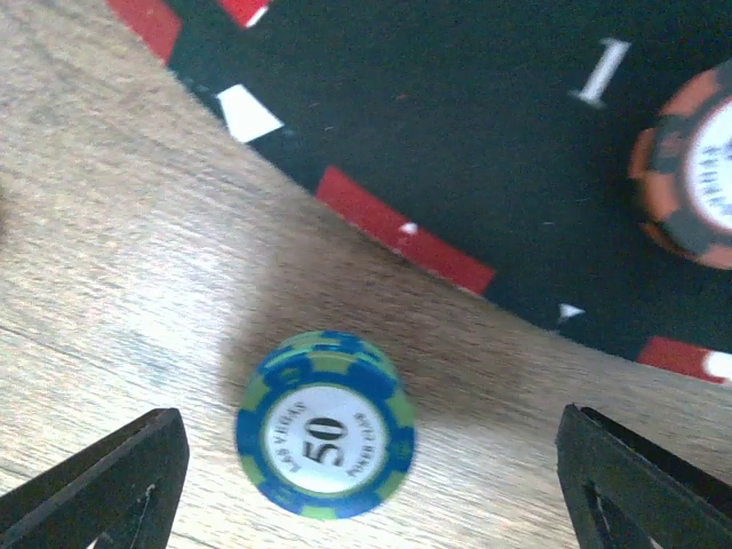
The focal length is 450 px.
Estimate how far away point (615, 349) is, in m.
0.104
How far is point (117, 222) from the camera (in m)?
0.106
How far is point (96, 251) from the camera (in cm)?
10.8
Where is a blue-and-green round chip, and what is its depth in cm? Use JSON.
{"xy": [326, 418], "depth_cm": 9.5}
